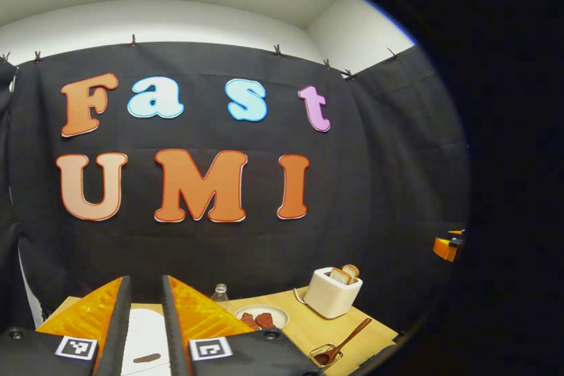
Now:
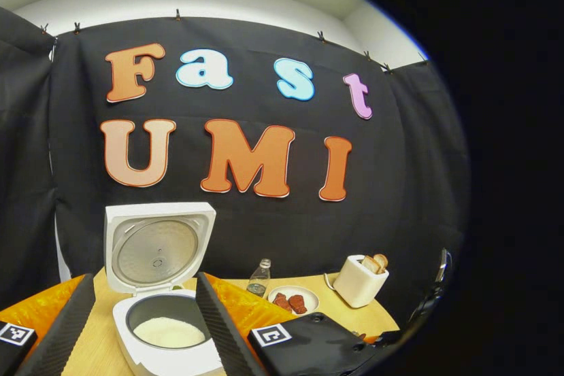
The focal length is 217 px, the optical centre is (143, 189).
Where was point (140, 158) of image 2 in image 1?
[95, 192]
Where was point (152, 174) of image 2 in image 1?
[107, 207]
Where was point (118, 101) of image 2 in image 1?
[72, 135]
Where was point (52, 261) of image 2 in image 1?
[20, 292]
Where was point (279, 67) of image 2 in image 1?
[231, 89]
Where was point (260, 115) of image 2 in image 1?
[210, 141]
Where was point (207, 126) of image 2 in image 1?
[157, 157]
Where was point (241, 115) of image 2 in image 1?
[192, 143]
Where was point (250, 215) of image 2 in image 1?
[206, 241]
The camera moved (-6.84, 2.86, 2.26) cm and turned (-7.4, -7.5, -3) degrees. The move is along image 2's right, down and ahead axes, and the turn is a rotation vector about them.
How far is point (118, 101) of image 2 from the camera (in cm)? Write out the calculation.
Match in image 1: (72, 135)
Lens distortion: too large to triangulate
Depth by eye ≈ 82.5 cm
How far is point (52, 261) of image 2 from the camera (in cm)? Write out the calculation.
Match in image 1: (20, 292)
Lens distortion: too large to triangulate
Depth by eye ≈ 94.4 cm
